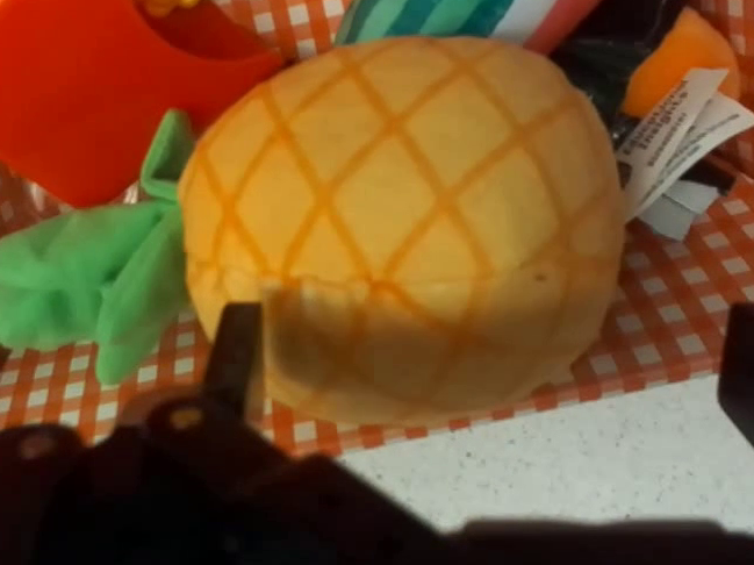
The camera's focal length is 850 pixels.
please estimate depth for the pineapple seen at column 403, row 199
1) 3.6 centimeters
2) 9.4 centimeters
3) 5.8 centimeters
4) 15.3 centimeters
4
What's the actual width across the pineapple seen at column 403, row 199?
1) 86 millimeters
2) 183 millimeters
1
